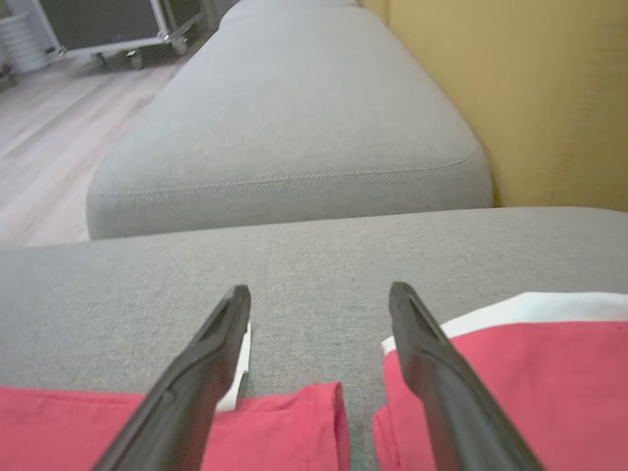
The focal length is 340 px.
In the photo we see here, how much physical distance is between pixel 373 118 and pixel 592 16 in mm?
239

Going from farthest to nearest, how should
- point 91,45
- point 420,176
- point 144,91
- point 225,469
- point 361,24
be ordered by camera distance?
point 91,45
point 144,91
point 361,24
point 420,176
point 225,469

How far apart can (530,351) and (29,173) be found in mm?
1633

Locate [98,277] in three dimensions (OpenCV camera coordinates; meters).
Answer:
(-0.164, 0.032, 0.257)

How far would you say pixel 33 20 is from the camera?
8.463 ft

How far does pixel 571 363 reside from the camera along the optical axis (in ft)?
0.443

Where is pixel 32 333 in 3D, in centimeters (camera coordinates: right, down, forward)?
(-18.1, 6.3, 21.2)

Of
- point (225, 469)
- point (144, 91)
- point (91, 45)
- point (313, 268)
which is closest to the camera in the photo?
point (225, 469)

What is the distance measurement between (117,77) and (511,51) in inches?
93.00

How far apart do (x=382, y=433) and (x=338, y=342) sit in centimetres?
6.2

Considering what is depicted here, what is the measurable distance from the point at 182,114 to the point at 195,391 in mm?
546

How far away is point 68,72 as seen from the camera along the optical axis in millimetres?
2449

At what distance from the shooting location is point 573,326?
0.148 m

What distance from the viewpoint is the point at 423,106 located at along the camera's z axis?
0.513 metres

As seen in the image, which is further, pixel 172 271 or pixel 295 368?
pixel 172 271

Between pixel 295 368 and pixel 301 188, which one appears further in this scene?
pixel 301 188

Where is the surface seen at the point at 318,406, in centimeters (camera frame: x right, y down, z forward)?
(0.2, 7.6, 14.7)

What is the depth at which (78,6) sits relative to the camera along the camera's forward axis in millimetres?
2008

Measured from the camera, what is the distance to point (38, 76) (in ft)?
8.002

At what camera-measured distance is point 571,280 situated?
0.733 ft

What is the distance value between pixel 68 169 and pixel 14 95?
1.474 meters

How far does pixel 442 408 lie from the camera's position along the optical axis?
67 millimetres

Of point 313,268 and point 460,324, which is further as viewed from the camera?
point 313,268
